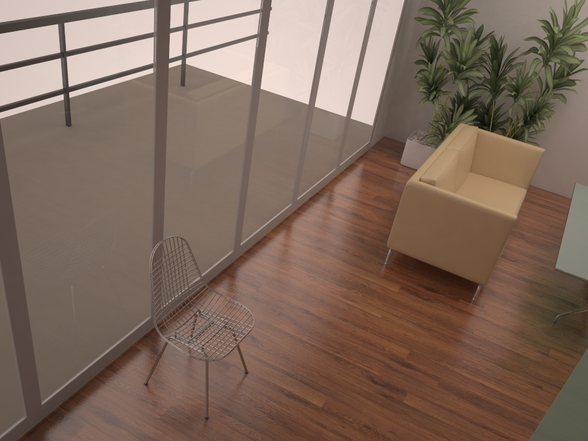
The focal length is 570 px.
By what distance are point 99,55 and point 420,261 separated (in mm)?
3393

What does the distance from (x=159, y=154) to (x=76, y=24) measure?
92 centimetres

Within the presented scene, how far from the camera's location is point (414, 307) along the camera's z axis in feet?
14.6

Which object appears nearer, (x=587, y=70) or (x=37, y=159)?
(x=37, y=159)

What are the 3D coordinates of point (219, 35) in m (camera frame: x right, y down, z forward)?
(-0.42, -1.03, 3.30)

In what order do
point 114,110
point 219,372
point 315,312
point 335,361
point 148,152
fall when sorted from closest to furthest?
point 114,110 < point 148,152 < point 219,372 < point 335,361 < point 315,312

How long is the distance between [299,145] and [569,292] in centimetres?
269

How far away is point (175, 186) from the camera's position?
135 inches

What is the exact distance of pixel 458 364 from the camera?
397 cm

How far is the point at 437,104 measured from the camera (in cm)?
630

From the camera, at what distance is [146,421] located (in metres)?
3.12

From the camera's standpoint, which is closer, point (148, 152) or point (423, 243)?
point (148, 152)

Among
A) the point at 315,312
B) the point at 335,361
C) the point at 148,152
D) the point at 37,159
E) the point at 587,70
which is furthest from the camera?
the point at 587,70

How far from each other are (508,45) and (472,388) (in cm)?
424

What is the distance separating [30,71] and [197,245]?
1901 mm

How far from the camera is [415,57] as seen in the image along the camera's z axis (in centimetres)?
701

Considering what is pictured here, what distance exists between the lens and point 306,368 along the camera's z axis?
12.1 ft

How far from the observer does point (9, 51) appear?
2109mm

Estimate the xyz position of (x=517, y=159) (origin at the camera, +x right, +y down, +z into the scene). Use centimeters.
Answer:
(220, -60, 576)

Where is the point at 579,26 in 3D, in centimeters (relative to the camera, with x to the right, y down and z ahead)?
(264, -178, 555)

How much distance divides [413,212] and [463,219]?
15.6 inches

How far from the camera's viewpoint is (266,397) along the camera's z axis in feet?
11.2

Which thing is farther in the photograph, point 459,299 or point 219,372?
point 459,299
